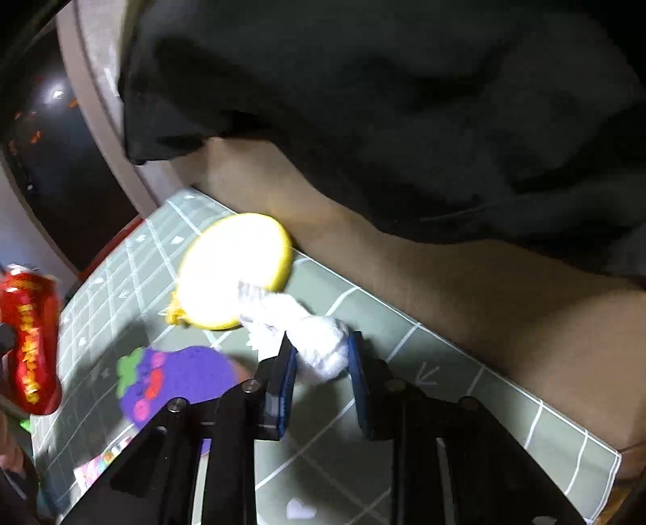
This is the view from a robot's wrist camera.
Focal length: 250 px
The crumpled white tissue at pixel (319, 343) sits 113 mm from the camera.
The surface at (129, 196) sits 522 mm from the camera.
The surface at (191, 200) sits 319 mm from the camera.
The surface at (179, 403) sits 66 mm from the camera.
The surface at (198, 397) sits 107 mm from the camera.
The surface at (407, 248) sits 108 mm from the camera.
